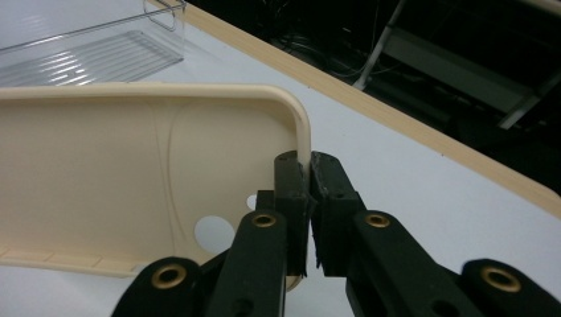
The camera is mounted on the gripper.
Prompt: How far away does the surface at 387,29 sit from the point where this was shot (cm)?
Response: Around 148.2 cm.

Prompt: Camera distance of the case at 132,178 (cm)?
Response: Around 13.2 cm.

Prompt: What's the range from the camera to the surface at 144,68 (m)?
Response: Around 0.354 m.

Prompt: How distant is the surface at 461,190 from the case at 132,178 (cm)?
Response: Around 34.9 cm.

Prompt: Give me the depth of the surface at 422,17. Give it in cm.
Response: Around 150.2 cm.

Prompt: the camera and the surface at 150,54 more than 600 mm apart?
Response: No.

